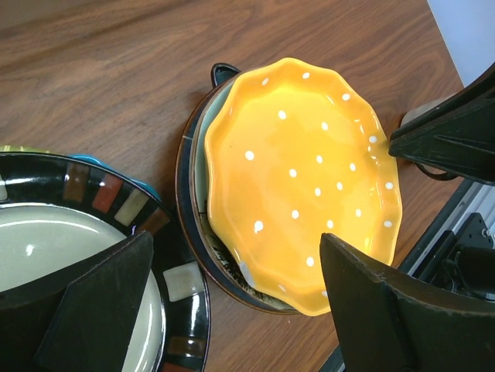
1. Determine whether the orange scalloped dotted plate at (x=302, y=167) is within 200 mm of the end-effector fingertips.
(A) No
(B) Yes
(B)
